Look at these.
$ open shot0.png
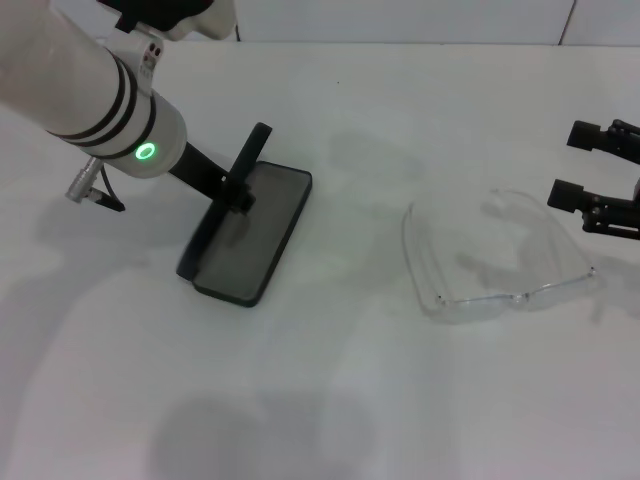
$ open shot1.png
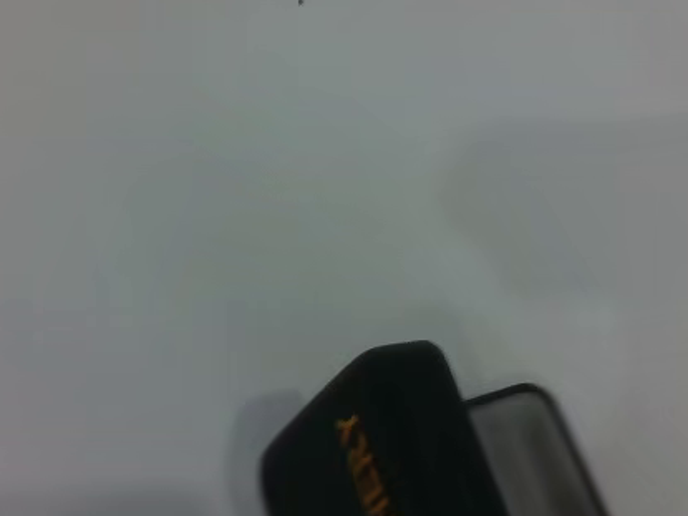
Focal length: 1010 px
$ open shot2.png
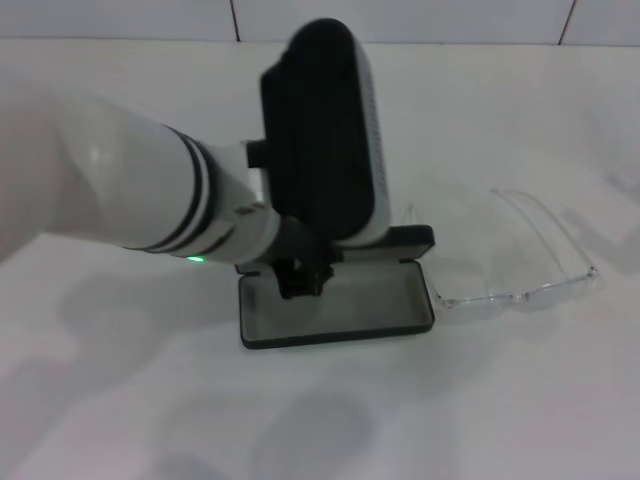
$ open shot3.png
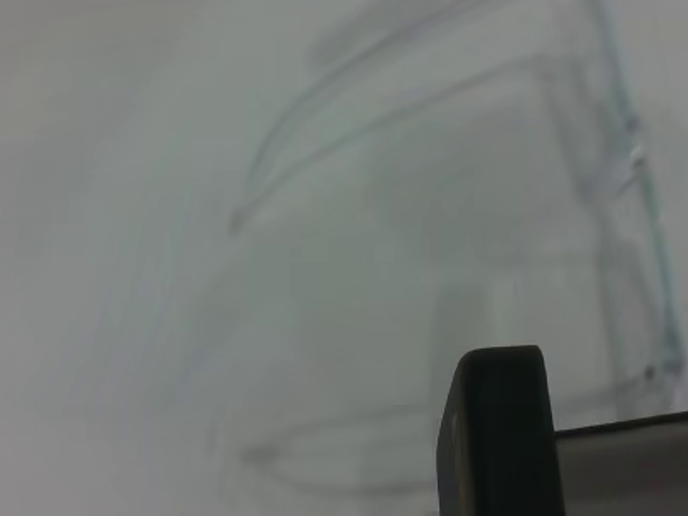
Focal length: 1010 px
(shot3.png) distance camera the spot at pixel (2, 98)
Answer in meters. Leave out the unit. 0.456
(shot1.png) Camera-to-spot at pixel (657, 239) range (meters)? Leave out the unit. 0.300
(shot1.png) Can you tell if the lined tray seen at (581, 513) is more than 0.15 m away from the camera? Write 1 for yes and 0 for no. 1
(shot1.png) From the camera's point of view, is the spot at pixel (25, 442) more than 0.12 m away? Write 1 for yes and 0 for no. 1
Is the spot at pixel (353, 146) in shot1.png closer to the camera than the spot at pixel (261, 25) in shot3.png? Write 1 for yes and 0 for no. 1
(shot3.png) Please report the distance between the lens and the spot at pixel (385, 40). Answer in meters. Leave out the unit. 0.395
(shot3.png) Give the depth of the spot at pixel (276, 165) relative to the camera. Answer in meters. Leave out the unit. 0.388
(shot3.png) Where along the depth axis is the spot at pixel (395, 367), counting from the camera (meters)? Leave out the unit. 0.334
